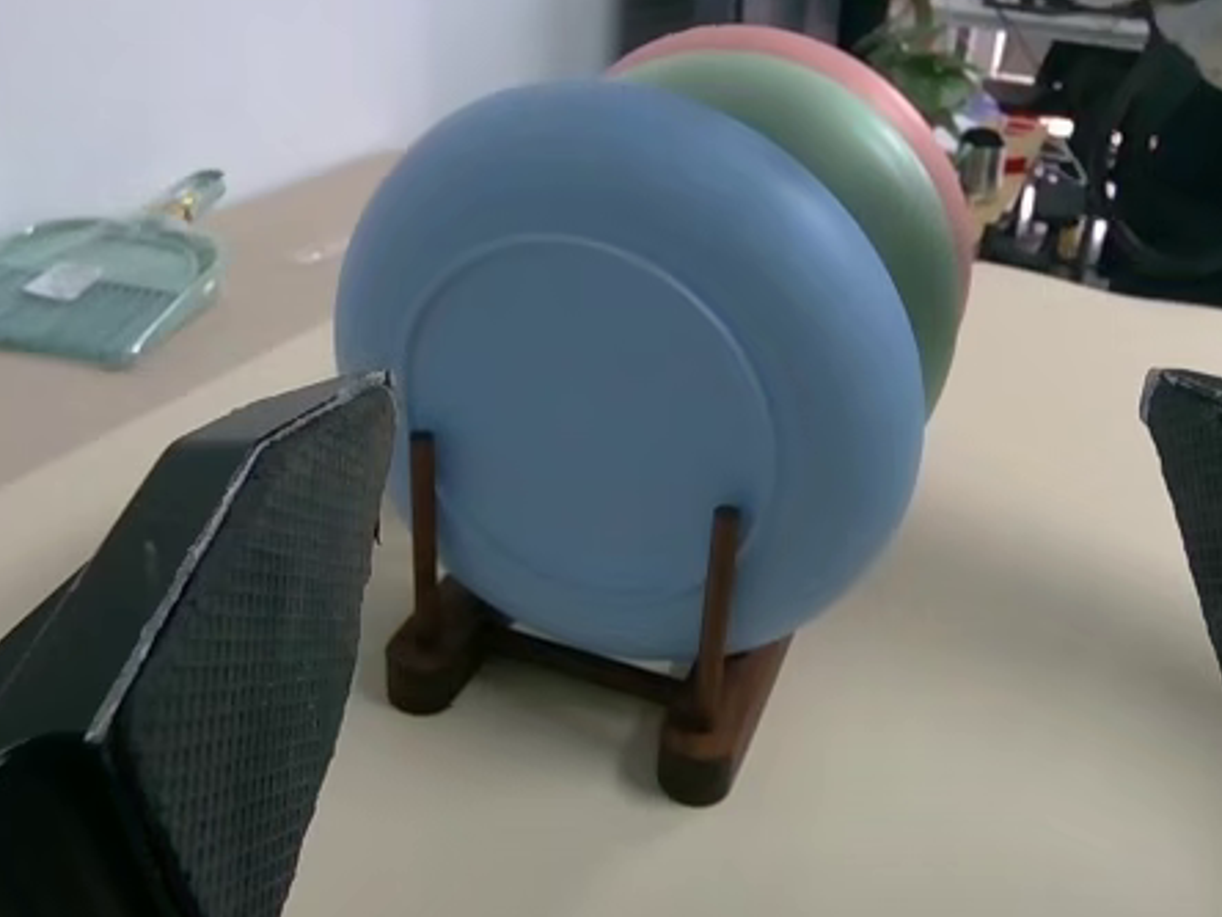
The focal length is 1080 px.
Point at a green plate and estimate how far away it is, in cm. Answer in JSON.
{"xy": [772, 95], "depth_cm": 37.2}
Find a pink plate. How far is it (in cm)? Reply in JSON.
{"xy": [821, 59], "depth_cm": 40.9}
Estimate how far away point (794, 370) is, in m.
0.285
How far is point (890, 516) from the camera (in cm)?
31.3
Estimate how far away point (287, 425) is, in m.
0.079
